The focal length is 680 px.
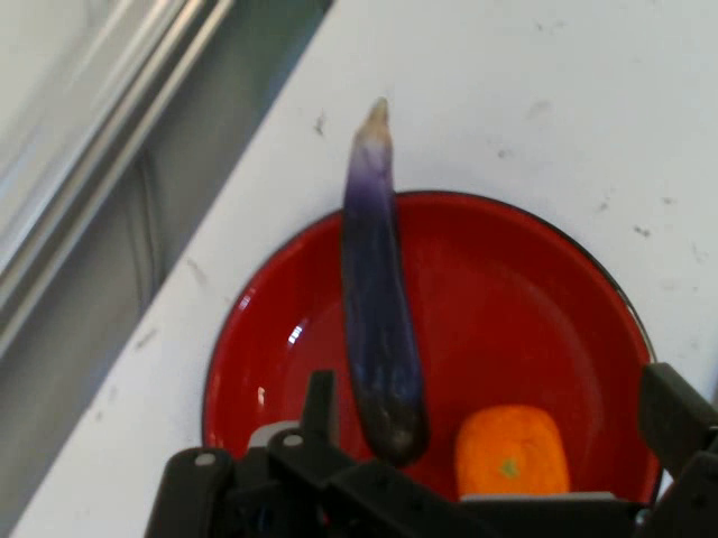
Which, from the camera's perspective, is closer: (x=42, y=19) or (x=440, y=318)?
(x=440, y=318)

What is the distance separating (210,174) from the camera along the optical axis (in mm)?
800

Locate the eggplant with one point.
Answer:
[380, 304]

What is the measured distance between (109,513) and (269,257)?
0.183 metres

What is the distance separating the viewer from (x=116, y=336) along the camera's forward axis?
78.0 cm

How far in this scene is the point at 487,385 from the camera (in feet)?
1.268

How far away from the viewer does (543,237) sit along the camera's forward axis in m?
0.370

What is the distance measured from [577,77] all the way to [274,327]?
248mm

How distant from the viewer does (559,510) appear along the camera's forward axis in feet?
0.348

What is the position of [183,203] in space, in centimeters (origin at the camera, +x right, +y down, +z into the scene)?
(-20.2, -7.4, 78.0)

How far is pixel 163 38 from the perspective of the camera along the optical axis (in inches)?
21.17

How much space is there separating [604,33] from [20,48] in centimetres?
43.3

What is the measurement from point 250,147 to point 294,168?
0.037 metres

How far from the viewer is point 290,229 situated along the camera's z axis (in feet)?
1.461

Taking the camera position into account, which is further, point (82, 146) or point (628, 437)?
point (82, 146)

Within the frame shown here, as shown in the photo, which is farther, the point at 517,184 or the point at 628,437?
the point at 517,184

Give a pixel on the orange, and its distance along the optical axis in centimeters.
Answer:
(511, 452), 32.8 centimeters

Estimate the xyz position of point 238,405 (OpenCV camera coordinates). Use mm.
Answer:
(-70, 80, 395)

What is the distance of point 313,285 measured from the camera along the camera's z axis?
1.352 feet
